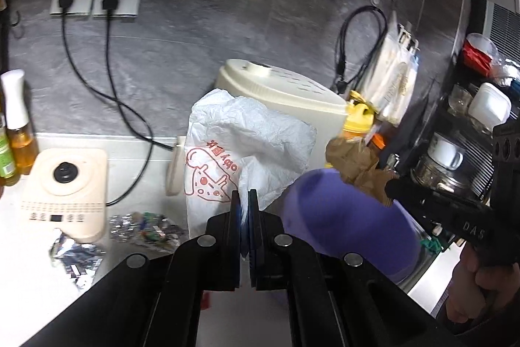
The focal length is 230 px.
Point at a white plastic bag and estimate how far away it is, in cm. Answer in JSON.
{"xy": [242, 143], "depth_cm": 13.3}
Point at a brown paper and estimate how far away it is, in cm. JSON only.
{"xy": [356, 162], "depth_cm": 20.0}
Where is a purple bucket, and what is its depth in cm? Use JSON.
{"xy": [345, 221], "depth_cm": 33.0}
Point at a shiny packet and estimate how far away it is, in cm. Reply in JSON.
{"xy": [146, 230], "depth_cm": 28.3}
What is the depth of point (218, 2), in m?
0.373
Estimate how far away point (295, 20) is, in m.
0.445
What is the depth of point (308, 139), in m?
0.142
